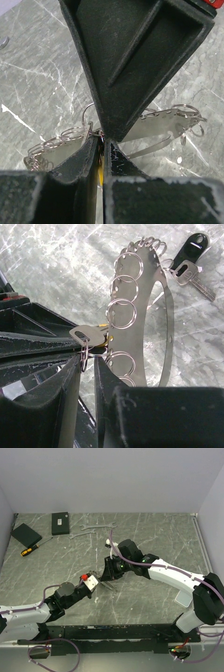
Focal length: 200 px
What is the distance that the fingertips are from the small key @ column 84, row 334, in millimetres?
The small key @ column 84, row 334 is 21 mm away.
